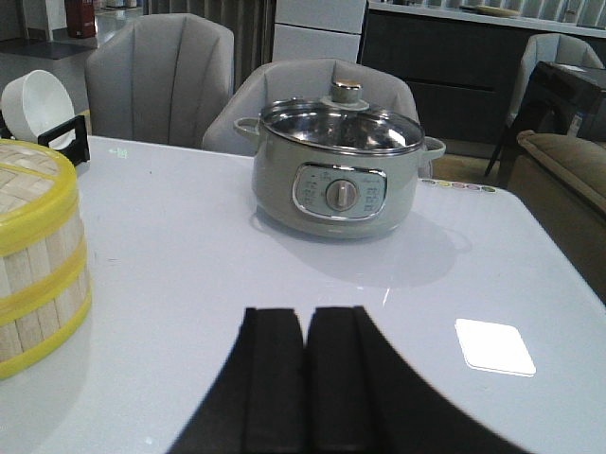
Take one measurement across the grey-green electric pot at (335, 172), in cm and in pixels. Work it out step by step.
True span ≈ 18.3 cm
Edges: (334, 236), (341, 104)
Span in pixels = √((341 − 334)² + (236 − 104)²) = 132 px
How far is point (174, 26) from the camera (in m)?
1.471
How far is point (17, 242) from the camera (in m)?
0.360
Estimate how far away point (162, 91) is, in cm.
150.8
